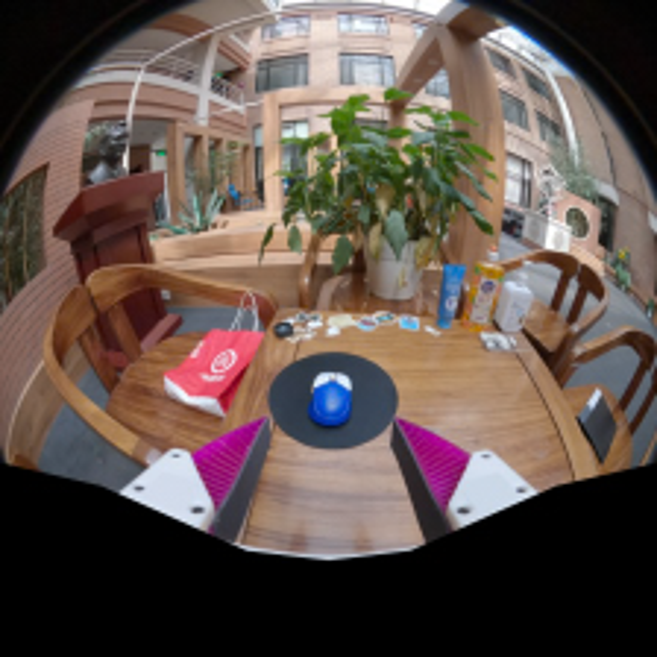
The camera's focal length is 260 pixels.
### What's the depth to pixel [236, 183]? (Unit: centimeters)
537.7 cm.

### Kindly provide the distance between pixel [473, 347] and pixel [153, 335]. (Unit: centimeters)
162.2 cm.

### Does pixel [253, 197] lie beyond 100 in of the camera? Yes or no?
Yes.

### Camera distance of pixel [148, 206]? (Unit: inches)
42.2 in.

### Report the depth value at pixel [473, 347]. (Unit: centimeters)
52.0 cm.

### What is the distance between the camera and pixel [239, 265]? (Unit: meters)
1.623 m.

